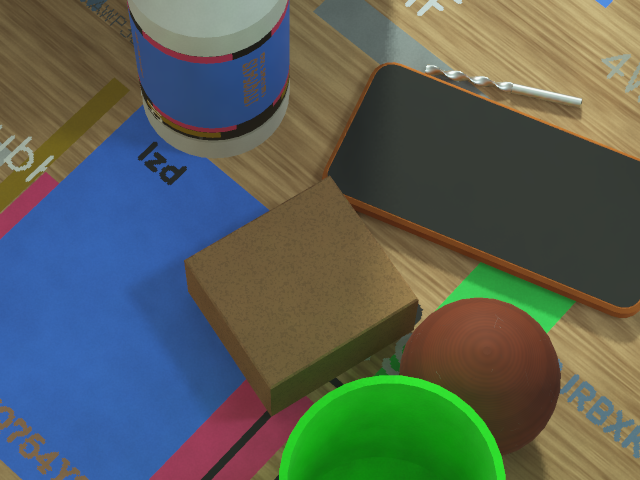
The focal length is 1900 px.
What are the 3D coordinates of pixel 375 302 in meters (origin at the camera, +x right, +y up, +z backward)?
(0.022, -0.024, -0.740)

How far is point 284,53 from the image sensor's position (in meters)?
0.761

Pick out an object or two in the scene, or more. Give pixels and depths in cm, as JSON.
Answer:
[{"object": "box", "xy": [301, 295], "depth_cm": 74.1}]

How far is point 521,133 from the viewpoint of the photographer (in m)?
0.800

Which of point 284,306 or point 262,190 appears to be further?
point 262,190

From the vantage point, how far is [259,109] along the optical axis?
0.775m

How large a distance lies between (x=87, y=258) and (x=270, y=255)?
8.4cm

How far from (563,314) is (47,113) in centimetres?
23.4

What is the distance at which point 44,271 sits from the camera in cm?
78.1

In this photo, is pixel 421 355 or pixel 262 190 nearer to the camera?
pixel 421 355

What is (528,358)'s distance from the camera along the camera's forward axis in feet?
2.320

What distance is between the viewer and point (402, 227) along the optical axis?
78.7 cm

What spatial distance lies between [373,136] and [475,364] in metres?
0.136

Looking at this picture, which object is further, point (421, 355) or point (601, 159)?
point (601, 159)

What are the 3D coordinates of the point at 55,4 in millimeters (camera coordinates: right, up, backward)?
(-115, 103, -831)

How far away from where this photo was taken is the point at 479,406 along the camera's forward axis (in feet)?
2.304

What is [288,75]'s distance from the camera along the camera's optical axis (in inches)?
31.08

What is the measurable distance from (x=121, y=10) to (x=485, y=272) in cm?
19.7
